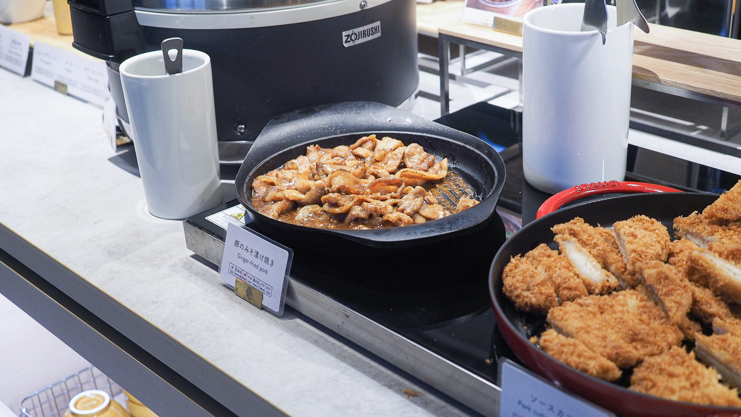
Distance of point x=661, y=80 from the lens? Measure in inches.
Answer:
41.3
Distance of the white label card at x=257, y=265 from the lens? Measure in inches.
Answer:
36.7
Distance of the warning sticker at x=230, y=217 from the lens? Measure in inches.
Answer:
40.3
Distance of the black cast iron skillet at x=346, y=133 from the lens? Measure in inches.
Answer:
44.0
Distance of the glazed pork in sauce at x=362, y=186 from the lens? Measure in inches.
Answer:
38.8
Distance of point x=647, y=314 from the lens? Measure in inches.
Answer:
30.5
